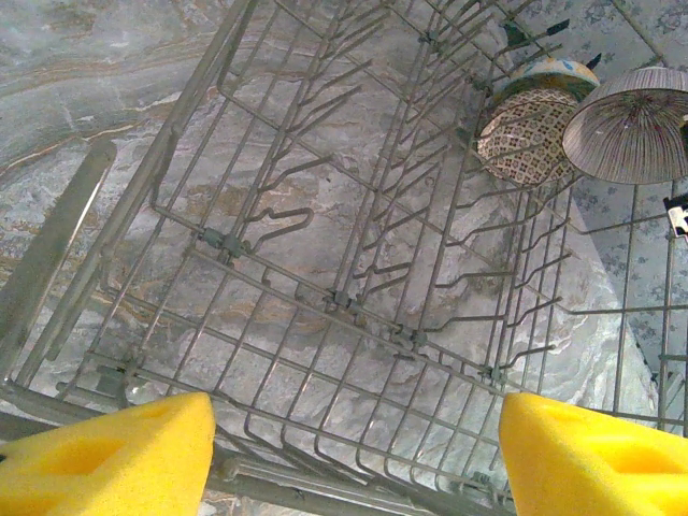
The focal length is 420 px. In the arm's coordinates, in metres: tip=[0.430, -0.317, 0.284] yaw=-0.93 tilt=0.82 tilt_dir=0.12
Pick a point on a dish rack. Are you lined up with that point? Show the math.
Dish rack: pixel (323, 268)
Where the gripper would land if lowered vertically: (190, 377)
Gap right in the image ≈ 0.108 m
Gap up in the image ≈ 0.096 m
Image right, in the arm's axes = (cos(yaw), sin(yaw)) = (cos(-0.93), sin(-0.93)) = (0.598, -0.802)
Image up, in the arm's axes = (-sin(yaw), cos(yaw)) = (0.802, 0.598)
Move = gap right × image right + gap up × image up = 0.108 × (0.598, -0.802) + 0.096 × (0.802, 0.598) = (0.142, -0.029) m
New position = tip + move = (0.430, -0.317) + (0.142, -0.029) = (0.572, -0.346) m
Distance to move = √(0.142² + (-0.029)²) = 0.145 m
Lined up (within 0.02 m)? 0.145 ≥ 0.02, so no
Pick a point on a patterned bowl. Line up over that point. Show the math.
Patterned bowl: pixel (524, 138)
Where the gripper would land if lowered vertically: (190, 377)
Gap right in the image ≈ 0.313 m
Gap up in the image ≈ 0.249 m
Image right, in the arm's axes = (cos(yaw), sin(yaw)) = (cos(-0.93), sin(-0.93)) = (0.598, -0.802)
Image up, in the arm's axes = (-sin(yaw), cos(yaw)) = (0.802, 0.598)
Move = gap right × image right + gap up × image up = 0.313 × (0.598, -0.802) + 0.249 × (0.802, 0.598) = (0.387, -0.102) m
New position = tip + move = (0.430, -0.317) + (0.387, -0.102) = (0.817, -0.419) m
Distance to move = √(0.387² + (-0.102)²) = 0.400 m
Lined up before moving (within 0.02 m)? 0.400 ≥ 0.02, so no
